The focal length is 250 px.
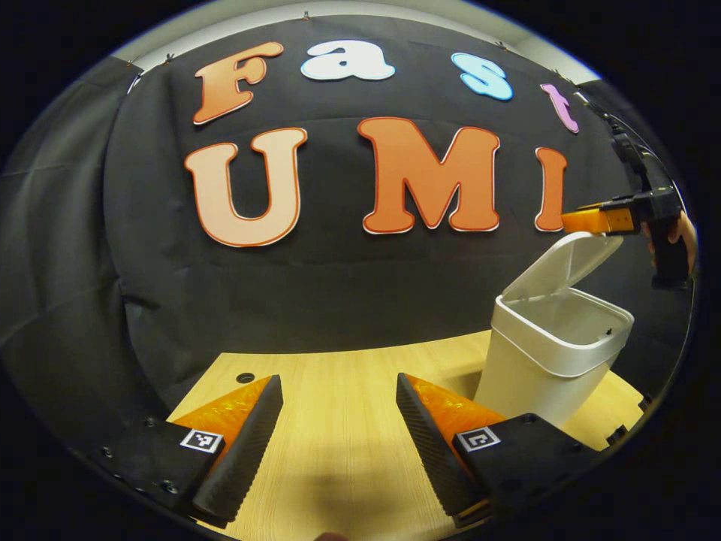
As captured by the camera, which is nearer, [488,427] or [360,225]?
[488,427]

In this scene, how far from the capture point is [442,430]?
2.92 inches

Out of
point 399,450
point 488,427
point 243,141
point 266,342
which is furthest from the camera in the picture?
point 266,342

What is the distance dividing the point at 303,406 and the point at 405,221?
1.720 feet

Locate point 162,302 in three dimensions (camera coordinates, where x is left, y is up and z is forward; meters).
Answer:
(0.524, -0.094, 0.476)

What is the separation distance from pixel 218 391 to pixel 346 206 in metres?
0.607

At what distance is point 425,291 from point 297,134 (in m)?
0.520

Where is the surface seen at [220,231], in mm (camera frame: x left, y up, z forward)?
(318, 106, 477)

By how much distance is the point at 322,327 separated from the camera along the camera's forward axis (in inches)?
23.63

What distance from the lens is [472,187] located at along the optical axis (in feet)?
1.687

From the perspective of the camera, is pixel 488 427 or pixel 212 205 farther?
pixel 212 205

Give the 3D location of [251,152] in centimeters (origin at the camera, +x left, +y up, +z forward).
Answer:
(22.9, 29.5, 42.8)

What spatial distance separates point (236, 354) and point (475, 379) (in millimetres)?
683

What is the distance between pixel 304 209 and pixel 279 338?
38.6 cm

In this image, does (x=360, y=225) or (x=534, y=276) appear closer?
(x=534, y=276)

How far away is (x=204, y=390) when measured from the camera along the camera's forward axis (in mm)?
455

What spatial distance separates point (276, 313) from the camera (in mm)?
570

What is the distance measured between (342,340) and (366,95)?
27.62 inches

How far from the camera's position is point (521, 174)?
0.511 metres

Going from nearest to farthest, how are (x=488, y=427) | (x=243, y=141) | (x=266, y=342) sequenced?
(x=488, y=427) → (x=243, y=141) → (x=266, y=342)

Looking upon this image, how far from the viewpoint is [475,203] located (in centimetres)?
52.9

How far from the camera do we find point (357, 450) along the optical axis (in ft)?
1.034

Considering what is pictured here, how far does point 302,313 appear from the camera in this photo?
578 mm
